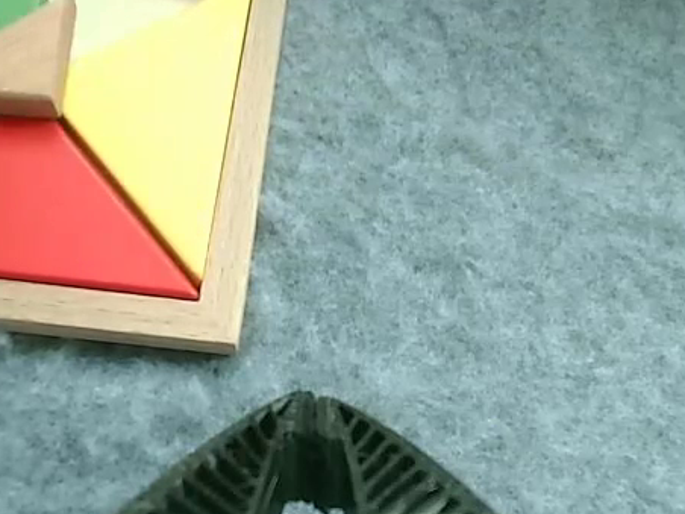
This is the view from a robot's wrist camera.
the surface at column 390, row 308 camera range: 6.9 in.
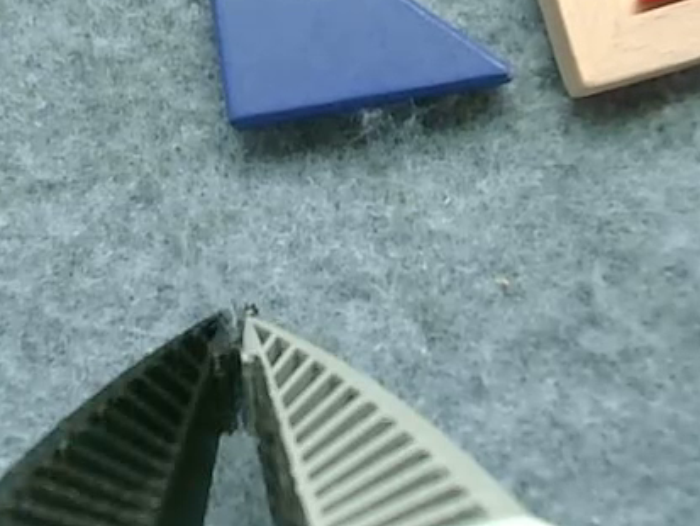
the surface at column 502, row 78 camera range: 5.0 in.
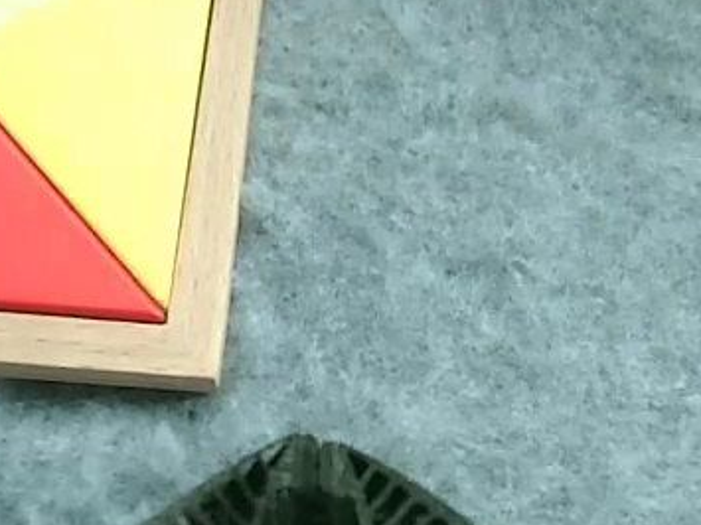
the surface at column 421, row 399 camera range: 6.7 in.
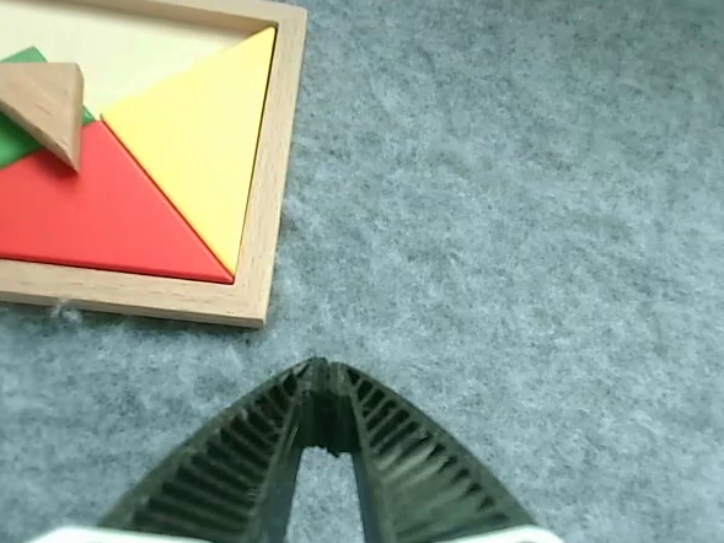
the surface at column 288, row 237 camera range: 7.0 in.
